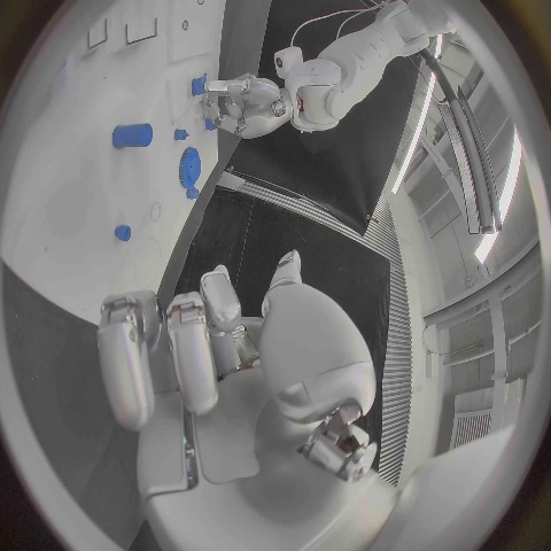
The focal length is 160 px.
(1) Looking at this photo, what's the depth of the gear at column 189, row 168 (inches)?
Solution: 8.9in from the camera.
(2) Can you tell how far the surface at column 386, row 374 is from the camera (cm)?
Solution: Approximately 83.1cm.
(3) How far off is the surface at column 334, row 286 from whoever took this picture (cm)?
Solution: It's roughly 92.5cm from the lens.
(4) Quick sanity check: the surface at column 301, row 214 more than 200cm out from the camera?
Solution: nope
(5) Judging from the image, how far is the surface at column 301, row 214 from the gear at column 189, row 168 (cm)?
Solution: My estimate is 91.0cm.
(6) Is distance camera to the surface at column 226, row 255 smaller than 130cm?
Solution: yep
